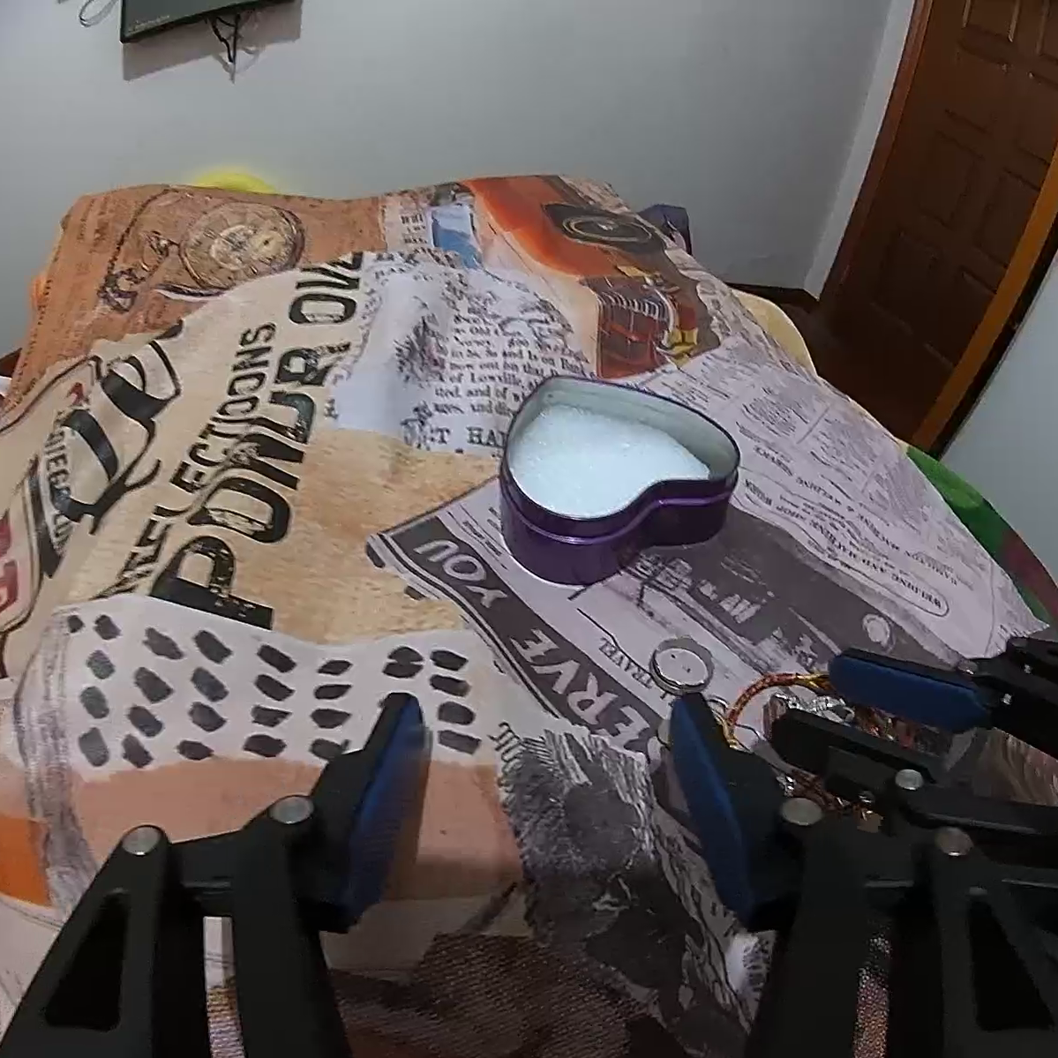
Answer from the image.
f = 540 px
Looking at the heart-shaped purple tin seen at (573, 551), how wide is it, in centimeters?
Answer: Width-wise, the heart-shaped purple tin seen at (573, 551) comes in at 9.3 centimeters.
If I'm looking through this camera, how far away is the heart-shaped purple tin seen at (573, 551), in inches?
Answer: The heart-shaped purple tin seen at (573, 551) sits 7.6 inches from the camera.
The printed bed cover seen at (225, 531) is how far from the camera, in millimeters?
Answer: The printed bed cover seen at (225, 531) has a depth from the camera of 155 millimeters.
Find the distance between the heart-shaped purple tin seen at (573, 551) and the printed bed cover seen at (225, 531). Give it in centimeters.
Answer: Between the heart-shaped purple tin seen at (573, 551) and the printed bed cover seen at (225, 531), the distance is 12.1 centimeters.
